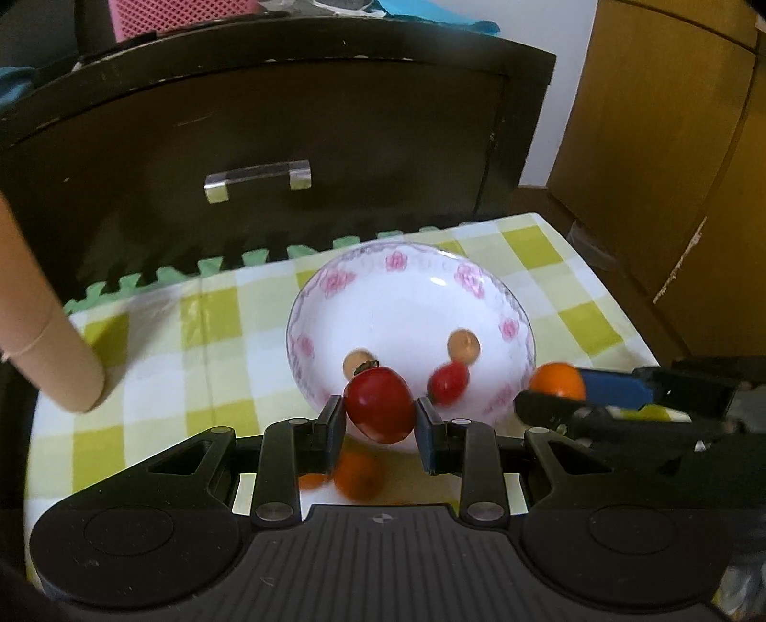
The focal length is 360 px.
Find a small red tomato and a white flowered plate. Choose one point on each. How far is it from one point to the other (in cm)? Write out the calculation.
Small red tomato: at (448, 383), depth ≈ 23.7 cm
White flowered plate: at (389, 299), depth ≈ 30.2 cm
Difference across the image ≈ 7.2 cm
Depth difference = 30.2 - 23.7 = 6.5 cm
Total distance = √(difference across the image² + depth difference²) = √(7.2² + 6.5²) = 9.7 cm
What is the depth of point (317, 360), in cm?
25.4
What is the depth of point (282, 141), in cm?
26.3
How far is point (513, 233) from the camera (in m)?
0.378
